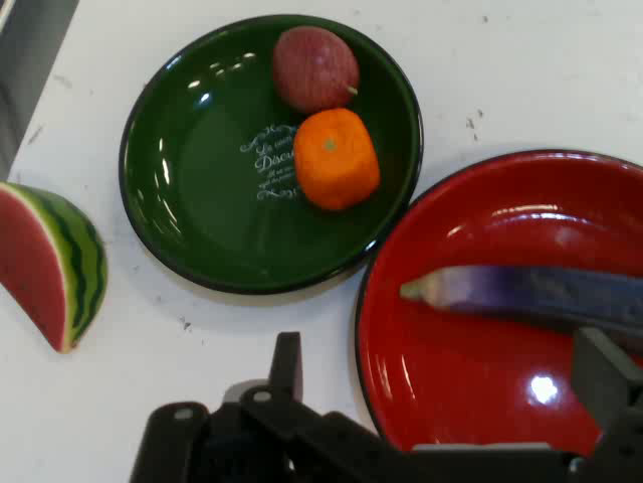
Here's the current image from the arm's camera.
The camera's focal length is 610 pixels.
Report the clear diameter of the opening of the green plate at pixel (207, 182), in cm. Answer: 21.2
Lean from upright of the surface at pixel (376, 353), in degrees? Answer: 24
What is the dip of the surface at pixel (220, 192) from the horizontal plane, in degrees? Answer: 1
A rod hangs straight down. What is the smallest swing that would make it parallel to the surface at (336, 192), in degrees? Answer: 13
